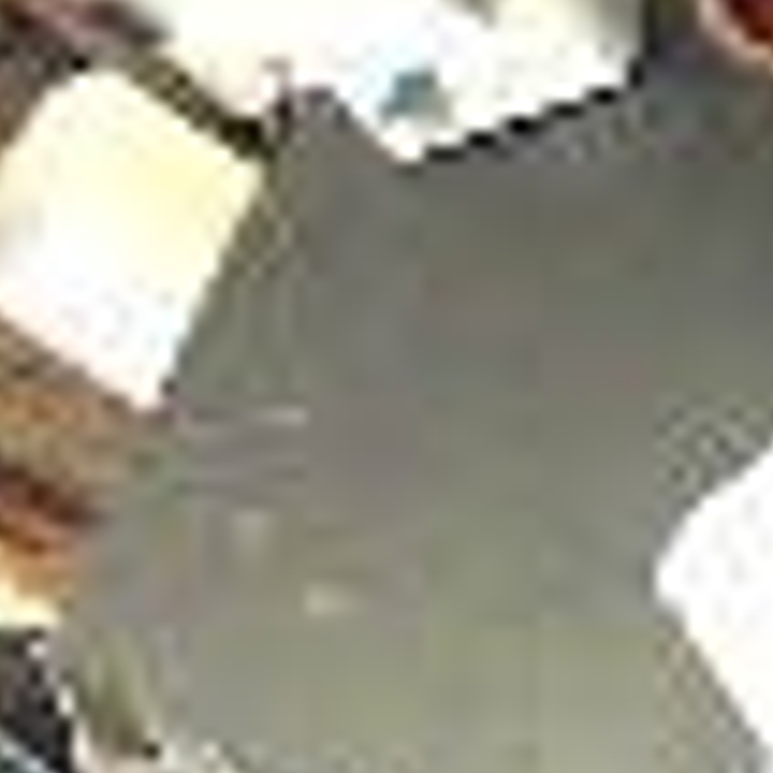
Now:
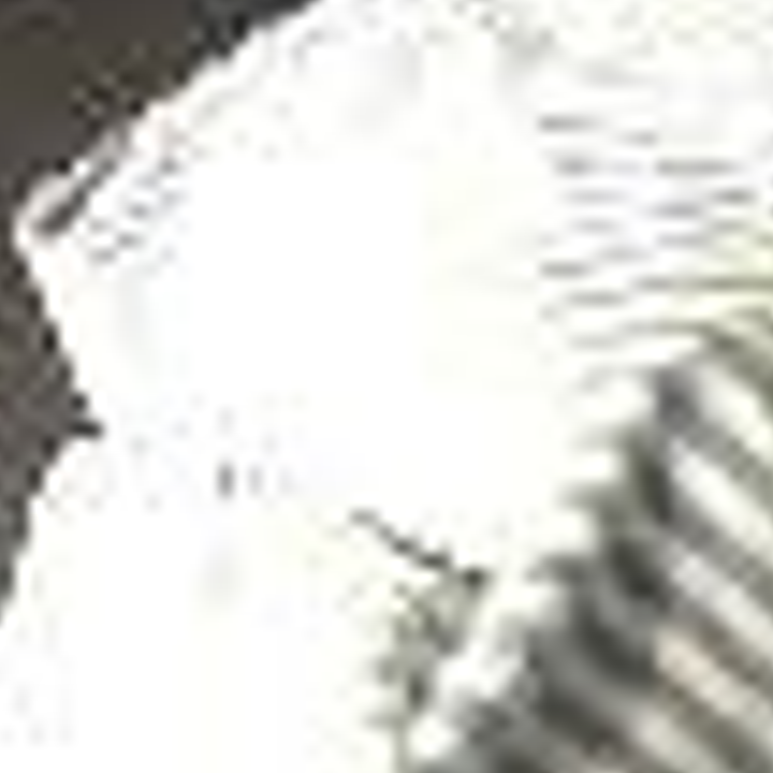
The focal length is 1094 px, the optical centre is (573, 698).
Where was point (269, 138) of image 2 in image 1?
out of view
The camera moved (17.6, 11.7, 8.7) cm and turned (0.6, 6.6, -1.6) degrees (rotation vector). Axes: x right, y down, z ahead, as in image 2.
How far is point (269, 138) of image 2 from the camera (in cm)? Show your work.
Same point in image 1: out of view, so can't triangulate
Depth by eye ≈ 32.2 cm
